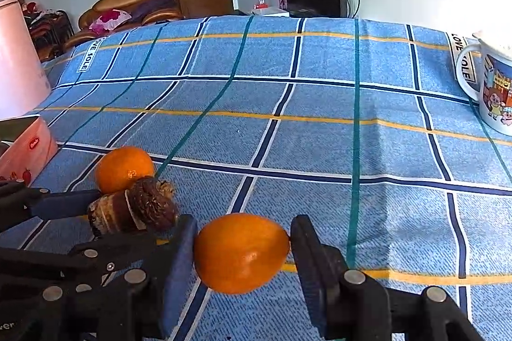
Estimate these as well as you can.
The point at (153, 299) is 7.9 cm above the tabletop.
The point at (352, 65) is 1.6 cm above the tabletop.
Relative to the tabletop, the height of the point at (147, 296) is 7.9 cm.
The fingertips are 4.1 cm off the tabletop.
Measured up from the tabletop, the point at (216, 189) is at 0.0 cm.
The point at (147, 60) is 2.1 cm above the tabletop.
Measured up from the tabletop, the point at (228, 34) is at 4.3 cm.
